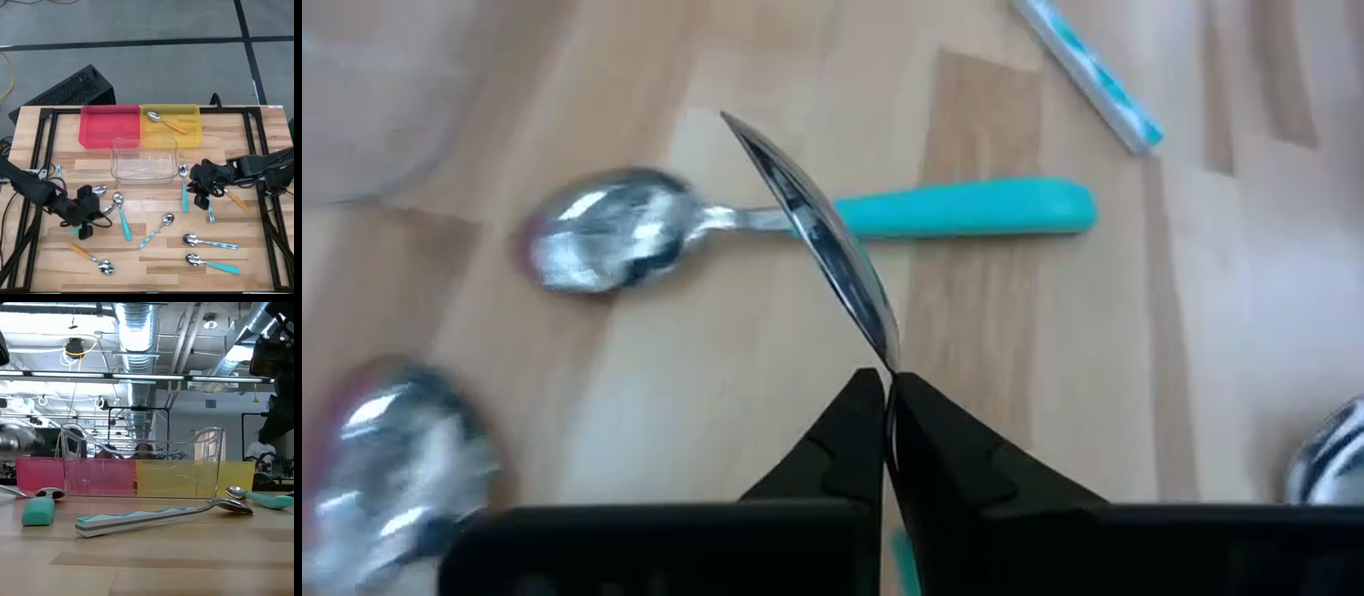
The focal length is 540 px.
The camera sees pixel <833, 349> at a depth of 16 centimeters.
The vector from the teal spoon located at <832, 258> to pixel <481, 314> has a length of 11 centimeters.
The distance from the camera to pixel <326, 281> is 15 centimeters.
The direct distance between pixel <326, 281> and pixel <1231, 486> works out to 28 centimeters.
